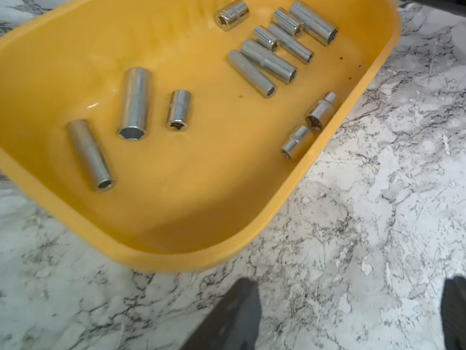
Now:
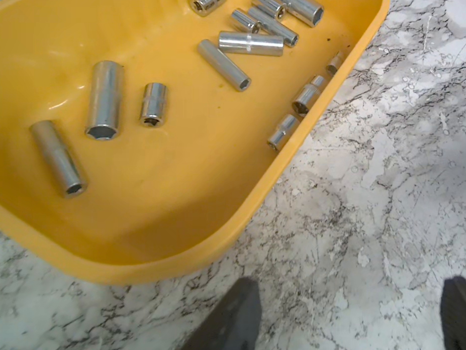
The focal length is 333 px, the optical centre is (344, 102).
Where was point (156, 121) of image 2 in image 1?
[181, 125]
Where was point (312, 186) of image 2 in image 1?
[322, 196]
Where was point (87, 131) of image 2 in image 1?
[118, 131]
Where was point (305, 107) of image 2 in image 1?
[319, 121]
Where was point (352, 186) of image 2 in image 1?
[358, 198]
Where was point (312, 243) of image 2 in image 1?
[320, 249]
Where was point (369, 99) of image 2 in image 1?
[377, 117]
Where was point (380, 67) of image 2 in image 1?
[388, 87]
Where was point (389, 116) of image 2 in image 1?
[394, 134]
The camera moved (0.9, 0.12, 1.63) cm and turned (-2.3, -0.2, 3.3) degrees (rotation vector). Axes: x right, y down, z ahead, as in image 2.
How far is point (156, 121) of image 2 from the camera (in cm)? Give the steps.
Match in image 1: (181, 125)
Lens distortion: small
Corrected for the turn = (181, 125) rotated by (2.3, 0.2, -3.3) degrees = (184, 121)
Parallax in x = 184 - 156 = 28 px
Pixels from centre = 184 - 344 = -160 px
Depth = (focal length * move right - pixels from centre * move ahead) / parallax = (333 * 0.9 - (-160) * 1.63) / 28 = (299.7 - (-260.8)) / 28 = 560.5 / 28 = 20.0 cm
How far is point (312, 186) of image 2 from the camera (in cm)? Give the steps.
Match in image 1: (322, 196)
Lens distortion: small, but non-square pixels can throw off triangulation
Depth ~ 21.2 cm
